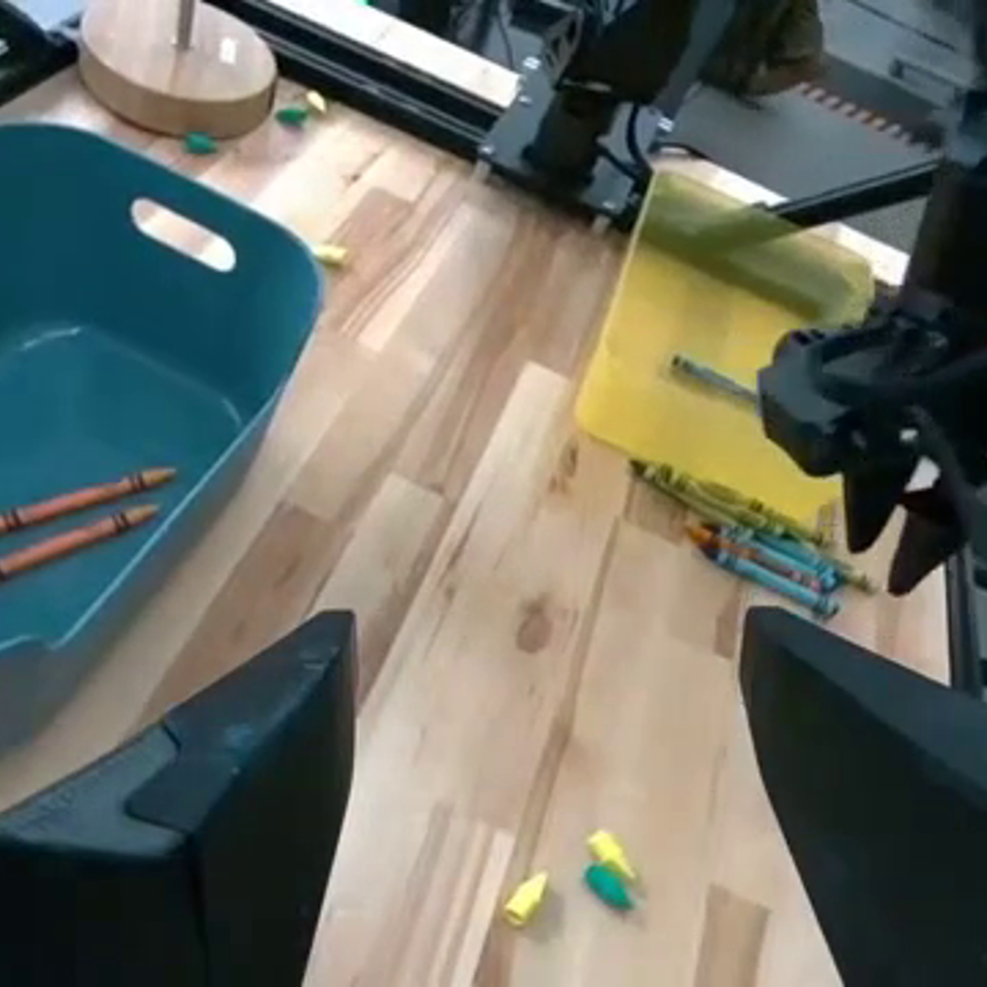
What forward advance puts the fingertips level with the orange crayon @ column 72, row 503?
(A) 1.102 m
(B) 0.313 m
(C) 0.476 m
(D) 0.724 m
(B)
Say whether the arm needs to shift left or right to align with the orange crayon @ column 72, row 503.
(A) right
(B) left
(B)
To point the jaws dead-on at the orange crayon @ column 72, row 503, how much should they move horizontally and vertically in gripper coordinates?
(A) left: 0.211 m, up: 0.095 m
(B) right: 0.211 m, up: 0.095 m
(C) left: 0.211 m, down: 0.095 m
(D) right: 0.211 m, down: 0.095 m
(C)
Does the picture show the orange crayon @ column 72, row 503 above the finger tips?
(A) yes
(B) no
(A)
